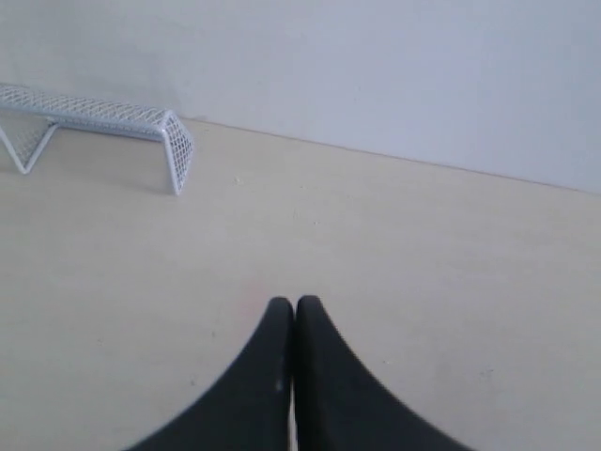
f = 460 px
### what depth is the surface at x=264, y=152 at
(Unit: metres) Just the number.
0.659

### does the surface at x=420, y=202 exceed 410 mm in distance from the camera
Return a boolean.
True

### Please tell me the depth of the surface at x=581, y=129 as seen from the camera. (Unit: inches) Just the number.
22.2

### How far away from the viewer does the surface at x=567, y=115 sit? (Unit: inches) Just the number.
21.7

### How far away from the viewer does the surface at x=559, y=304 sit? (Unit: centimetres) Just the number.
56.0

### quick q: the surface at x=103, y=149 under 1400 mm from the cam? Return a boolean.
True

